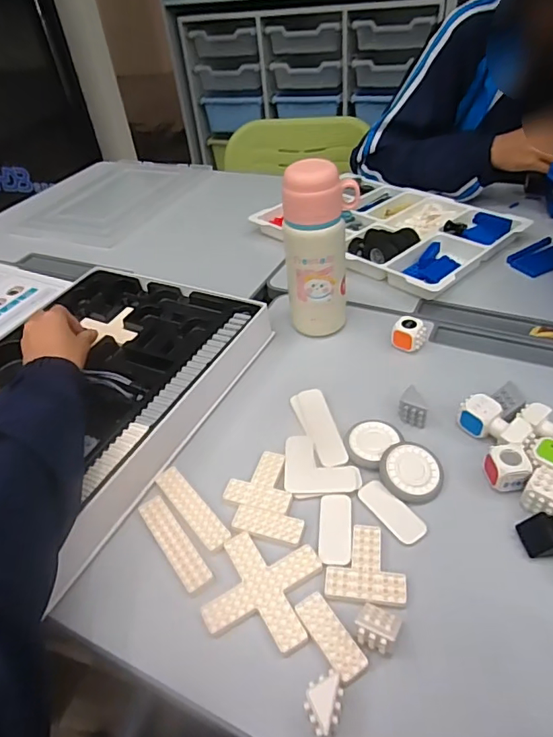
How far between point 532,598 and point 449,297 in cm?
41.8

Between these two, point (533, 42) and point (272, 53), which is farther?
point (272, 53)

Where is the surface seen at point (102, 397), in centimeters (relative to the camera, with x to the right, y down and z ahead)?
(-18.2, 3.0, 52.4)

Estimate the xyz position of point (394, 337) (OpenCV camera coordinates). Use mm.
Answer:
(144, -37, 611)

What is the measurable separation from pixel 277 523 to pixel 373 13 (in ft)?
7.068

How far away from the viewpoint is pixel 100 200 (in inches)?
42.12

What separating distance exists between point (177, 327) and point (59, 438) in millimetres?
251

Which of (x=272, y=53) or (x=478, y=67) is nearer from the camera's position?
(x=478, y=67)

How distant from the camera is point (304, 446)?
1.675 ft

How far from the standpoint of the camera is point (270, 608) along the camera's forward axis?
0.398 m

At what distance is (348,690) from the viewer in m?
0.358

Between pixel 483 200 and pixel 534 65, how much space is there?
0.739ft

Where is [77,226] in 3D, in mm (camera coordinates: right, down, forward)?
(-395, -283, 990)

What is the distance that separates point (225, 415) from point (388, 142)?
2.181ft

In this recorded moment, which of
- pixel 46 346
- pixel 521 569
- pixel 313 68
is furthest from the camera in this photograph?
pixel 313 68

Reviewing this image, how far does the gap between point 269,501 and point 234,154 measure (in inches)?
43.18

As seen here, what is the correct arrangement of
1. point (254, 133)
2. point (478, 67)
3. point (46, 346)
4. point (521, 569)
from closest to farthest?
1. point (521, 569)
2. point (46, 346)
3. point (478, 67)
4. point (254, 133)

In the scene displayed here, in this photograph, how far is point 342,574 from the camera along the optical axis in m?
0.413

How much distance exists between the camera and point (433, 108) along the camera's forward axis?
2.944ft

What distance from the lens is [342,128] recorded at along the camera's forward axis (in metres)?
1.216

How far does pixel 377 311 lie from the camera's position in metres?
0.670

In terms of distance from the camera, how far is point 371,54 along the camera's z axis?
2.012 m
